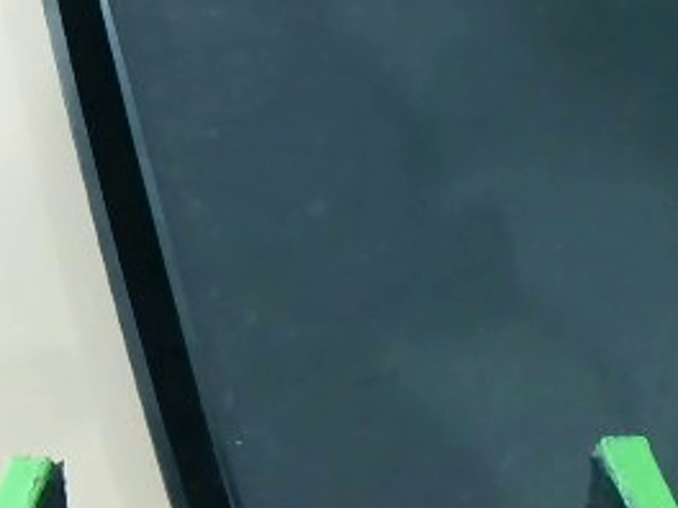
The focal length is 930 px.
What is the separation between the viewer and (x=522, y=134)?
25.8cm

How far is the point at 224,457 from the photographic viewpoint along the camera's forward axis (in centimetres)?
24.4

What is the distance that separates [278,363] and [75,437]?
60mm

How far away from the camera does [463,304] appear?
0.827 feet

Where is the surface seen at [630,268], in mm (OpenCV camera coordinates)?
(83, 4, 255)

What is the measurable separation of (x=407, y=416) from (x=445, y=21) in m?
0.112

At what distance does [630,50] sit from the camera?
0.262 m

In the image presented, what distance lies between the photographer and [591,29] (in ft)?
0.860

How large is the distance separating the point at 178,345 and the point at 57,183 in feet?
0.190

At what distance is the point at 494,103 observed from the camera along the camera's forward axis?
258 millimetres

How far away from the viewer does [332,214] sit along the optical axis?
0.830 feet

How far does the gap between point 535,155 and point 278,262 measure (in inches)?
3.07

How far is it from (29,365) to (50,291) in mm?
22

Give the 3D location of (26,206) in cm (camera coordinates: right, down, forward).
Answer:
(-8.8, -1.3, 25.3)

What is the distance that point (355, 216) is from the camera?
0.253m

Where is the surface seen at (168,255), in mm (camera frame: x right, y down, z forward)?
(-46, 1, 249)

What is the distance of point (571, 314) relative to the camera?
0.253 meters

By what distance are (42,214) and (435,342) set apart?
115 mm
